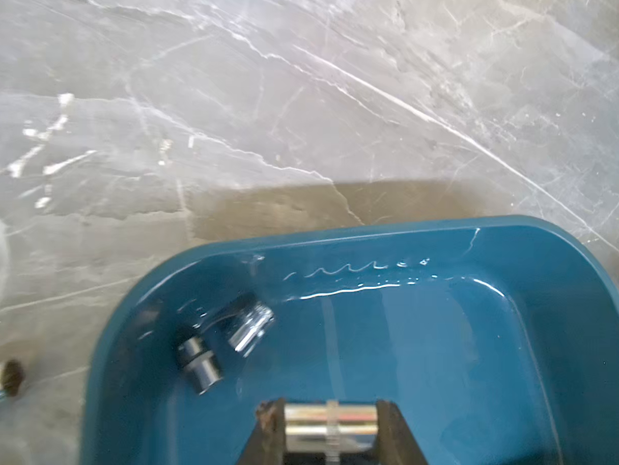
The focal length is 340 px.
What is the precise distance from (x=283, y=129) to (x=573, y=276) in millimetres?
196

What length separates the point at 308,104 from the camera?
254 millimetres

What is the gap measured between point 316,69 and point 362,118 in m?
0.052

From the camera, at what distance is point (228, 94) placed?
0.246 meters

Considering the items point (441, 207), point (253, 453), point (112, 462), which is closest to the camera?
point (253, 453)

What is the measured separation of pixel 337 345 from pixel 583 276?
0.137 m

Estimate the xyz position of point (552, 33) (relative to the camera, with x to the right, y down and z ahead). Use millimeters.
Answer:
(242, -185, 325)

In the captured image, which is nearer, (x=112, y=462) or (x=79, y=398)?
(x=112, y=462)

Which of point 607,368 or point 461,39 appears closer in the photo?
point 607,368

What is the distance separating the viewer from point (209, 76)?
0.816ft

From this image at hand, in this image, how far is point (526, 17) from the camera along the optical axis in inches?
12.90

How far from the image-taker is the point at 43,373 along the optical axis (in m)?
0.180

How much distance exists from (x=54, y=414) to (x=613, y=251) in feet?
1.218

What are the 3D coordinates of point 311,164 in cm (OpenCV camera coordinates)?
(0.2, -4.5, 23.8)

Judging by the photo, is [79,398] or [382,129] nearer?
[79,398]

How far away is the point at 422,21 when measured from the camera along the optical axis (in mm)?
301

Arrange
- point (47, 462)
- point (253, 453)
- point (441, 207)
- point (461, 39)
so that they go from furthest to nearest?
1. point (461, 39)
2. point (441, 207)
3. point (47, 462)
4. point (253, 453)

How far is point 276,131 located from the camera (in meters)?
0.242

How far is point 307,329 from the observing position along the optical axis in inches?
7.87

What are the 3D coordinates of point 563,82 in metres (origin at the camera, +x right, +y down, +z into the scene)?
(0.237, -0.131, 0.305)

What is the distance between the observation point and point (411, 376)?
20.0cm

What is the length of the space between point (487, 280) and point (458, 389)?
6.8cm

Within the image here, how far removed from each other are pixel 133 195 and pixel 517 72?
12.95 inches
